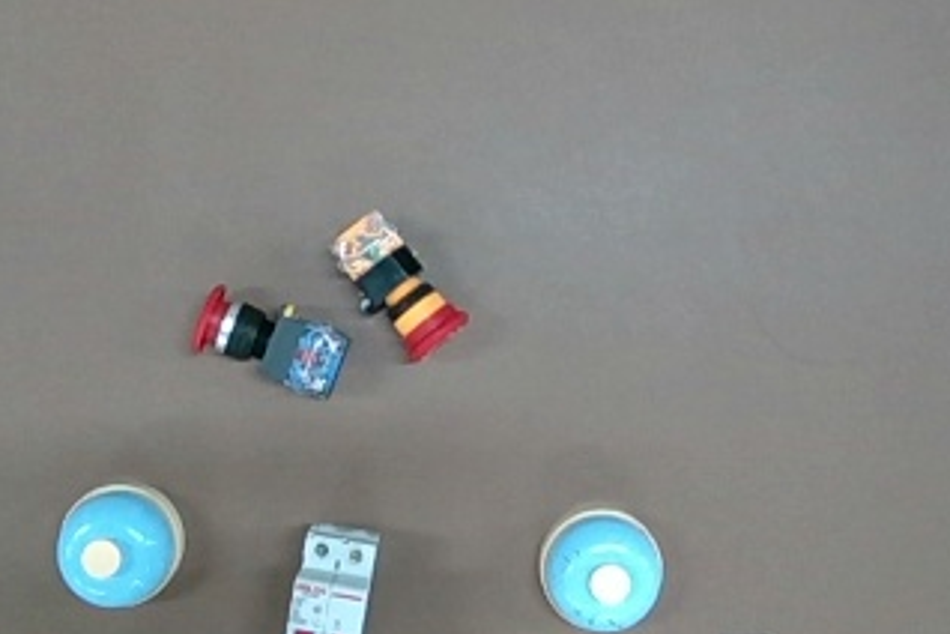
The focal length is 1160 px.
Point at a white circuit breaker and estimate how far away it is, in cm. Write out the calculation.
Location: (336, 566)
Opposite edges: (290, 603), (366, 616)
Span in the image = sqrt((366 - 290)**2 + (616 - 603)**2) = 77 px
Actual span ~ 3.7 cm
Depth = focal length * actual span / span in the image = 1160 * 3.7 / 77 = 55.7 cm
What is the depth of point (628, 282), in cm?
62.8
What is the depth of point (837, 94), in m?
0.633
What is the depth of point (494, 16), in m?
0.634
